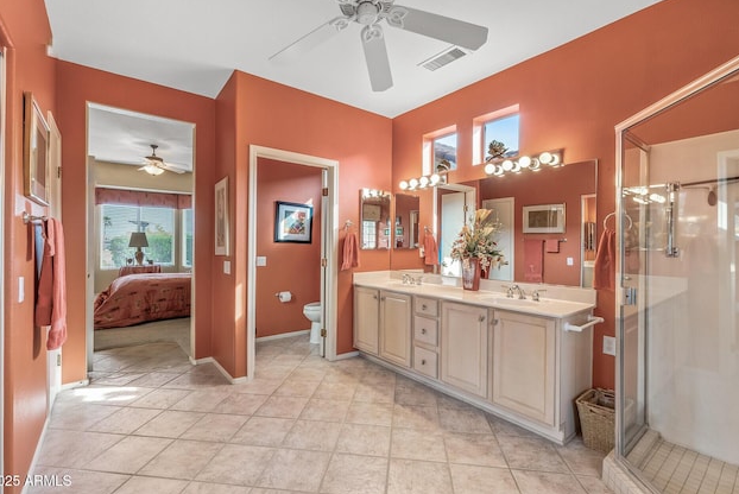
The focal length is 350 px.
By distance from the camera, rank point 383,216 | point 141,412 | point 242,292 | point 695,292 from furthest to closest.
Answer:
1. point 383,216
2. point 242,292
3. point 141,412
4. point 695,292

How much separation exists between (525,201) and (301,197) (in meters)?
2.95

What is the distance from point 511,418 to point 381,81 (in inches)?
97.8

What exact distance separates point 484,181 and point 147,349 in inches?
162

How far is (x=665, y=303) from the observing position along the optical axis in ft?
7.27

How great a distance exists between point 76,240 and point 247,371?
186 centimetres

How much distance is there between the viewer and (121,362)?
3524mm

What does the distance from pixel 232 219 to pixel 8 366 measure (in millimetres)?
1817

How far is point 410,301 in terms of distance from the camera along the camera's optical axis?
10.4 feet

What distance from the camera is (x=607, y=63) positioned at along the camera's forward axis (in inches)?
95.9

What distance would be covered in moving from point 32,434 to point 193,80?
9.63 ft

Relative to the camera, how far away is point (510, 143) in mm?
3098

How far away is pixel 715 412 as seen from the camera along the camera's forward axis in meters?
2.00

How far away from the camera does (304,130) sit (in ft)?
11.4

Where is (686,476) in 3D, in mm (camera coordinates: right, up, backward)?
(1695, -1232, -1861)

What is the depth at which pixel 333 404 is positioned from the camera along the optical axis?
8.92 ft

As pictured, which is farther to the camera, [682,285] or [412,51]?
[412,51]

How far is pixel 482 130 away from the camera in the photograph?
11.0 feet

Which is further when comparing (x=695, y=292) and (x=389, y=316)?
(x=389, y=316)

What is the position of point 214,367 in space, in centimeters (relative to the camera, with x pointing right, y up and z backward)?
(-157, -122, -348)

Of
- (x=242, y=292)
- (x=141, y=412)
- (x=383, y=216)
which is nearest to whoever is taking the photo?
(x=141, y=412)

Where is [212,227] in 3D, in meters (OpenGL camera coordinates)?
(-1.66, 0.21, -3.65)
